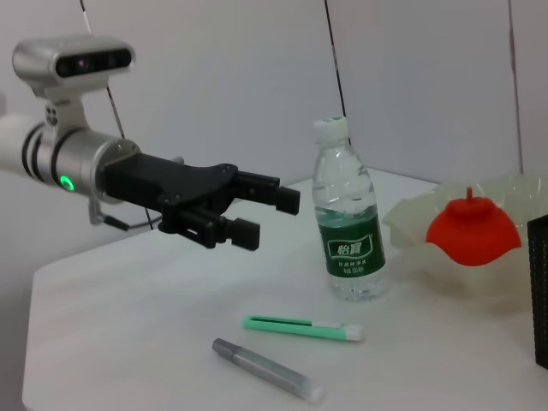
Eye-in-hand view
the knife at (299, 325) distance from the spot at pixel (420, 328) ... 10.7 cm
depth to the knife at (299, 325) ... 47.7 cm
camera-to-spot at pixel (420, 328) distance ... 44.9 cm
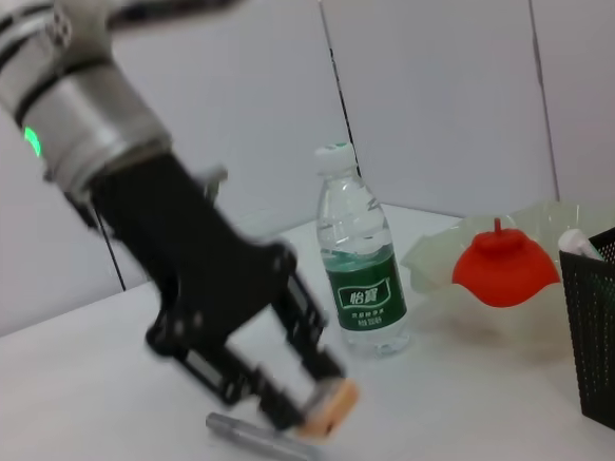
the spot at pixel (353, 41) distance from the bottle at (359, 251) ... 53.9 cm
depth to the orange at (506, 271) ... 51.5 cm
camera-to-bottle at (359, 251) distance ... 49.9 cm
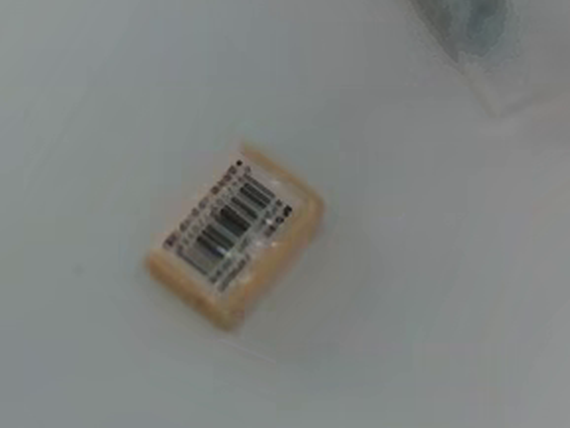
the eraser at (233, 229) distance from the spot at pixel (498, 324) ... 5.6 cm
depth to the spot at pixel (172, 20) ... 26.9 cm
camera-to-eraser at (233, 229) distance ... 24.5 cm
